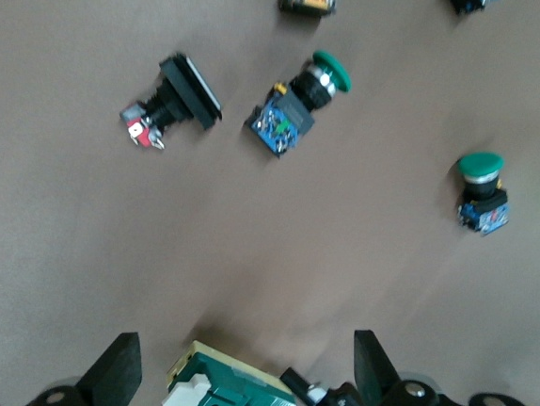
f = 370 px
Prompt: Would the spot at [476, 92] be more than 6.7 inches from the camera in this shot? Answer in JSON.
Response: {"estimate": true}

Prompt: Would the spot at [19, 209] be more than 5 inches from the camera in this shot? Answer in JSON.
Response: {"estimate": true}

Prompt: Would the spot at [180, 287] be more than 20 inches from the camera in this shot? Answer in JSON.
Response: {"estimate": false}

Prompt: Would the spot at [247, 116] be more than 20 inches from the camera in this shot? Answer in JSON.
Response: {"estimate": false}

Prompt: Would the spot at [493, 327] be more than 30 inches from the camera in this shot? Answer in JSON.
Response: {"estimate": false}

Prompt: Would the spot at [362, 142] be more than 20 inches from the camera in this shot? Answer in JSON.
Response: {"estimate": false}

